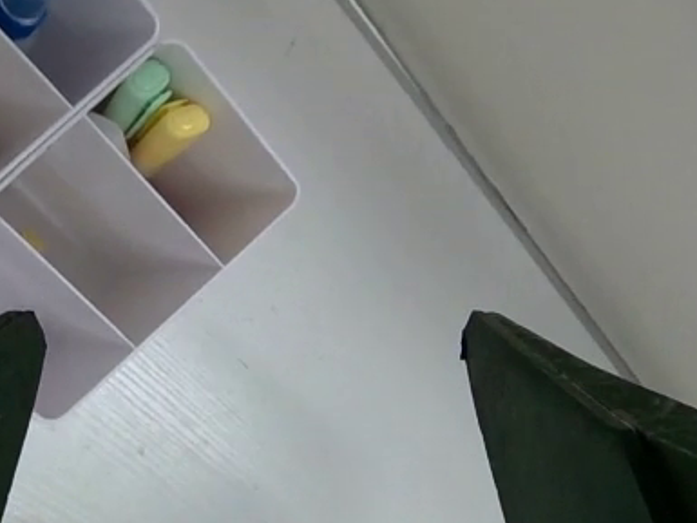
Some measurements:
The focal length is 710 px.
Q: Which is the more distant of point (20,8) and point (277,268)?
A: Point (277,268).
Q: Which is the more distant of point (187,129) and point (341,295)?
A: Point (341,295).
Q: Which is the more distant of point (272,24) and point (384,60)?
A: Point (384,60).
Q: Could you estimate how far point (411,395) is from the camera?
A: Approx. 22.5 inches.
